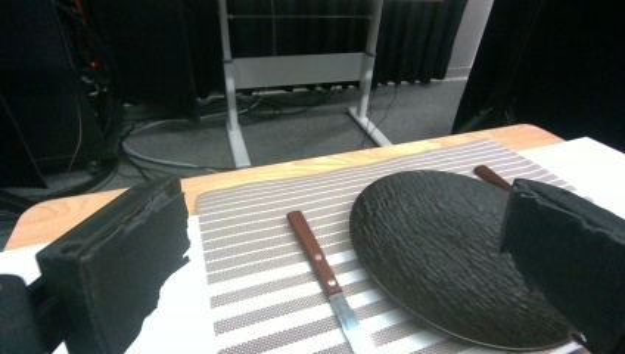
1. Looking at this photo, what's the depth of the knife at (322, 266)?
[a] 0.9 feet
[b] 0.6 feet
a
2. Which one is less deep in the scene, the spot at pixel (376, 24) or the spot at pixel (72, 142)?
[a] the spot at pixel (72, 142)
[b] the spot at pixel (376, 24)
a
3. The spot at pixel (208, 55) nearer to the lens than the spot at pixel (513, 130)?
[a] No
[b] Yes
a
4. What's the distance from my viewpoint to the spot at pixel (243, 64)?
[a] 8.8 feet
[b] 5.3 feet
b
5. The spot at pixel (327, 25) is it farther from camera than the spot at pixel (419, 171)?
[a] No
[b] Yes
b
